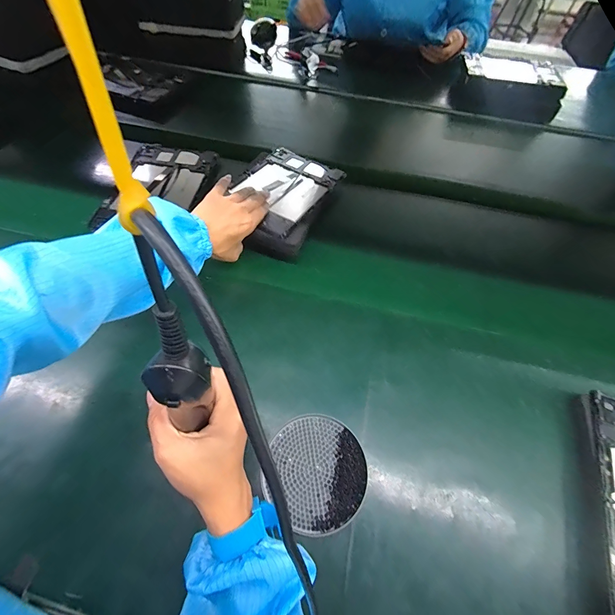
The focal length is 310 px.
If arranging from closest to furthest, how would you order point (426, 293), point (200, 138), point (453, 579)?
point (453, 579), point (426, 293), point (200, 138)

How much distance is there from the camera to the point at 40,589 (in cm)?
28.3

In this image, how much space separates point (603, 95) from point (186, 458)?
155.8cm

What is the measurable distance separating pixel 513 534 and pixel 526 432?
10.5 centimetres

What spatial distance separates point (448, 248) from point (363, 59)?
2.182ft

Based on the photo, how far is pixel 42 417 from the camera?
0.354 m

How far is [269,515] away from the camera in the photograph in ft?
0.869

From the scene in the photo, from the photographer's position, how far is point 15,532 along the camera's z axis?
0.303 meters

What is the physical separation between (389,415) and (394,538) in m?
0.121

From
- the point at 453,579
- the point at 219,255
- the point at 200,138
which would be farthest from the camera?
the point at 200,138

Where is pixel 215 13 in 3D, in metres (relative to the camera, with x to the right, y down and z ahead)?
(-0.223, -0.712, 0.749)

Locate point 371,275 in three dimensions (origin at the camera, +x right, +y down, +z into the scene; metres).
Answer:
(0.101, -0.050, 0.483)

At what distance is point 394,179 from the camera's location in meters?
0.610

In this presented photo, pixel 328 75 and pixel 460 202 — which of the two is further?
pixel 328 75

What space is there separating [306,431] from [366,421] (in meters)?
0.075

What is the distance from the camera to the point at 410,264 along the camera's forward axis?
1.670 ft

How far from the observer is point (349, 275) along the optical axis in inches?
18.89

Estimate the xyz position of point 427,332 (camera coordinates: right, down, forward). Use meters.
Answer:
(0.168, 0.036, 0.431)

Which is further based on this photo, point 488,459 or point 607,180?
point 607,180

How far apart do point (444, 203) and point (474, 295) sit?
0.707 feet

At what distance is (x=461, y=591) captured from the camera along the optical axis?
0.291m

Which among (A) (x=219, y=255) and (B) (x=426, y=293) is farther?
(B) (x=426, y=293)

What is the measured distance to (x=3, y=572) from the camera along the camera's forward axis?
0.938ft
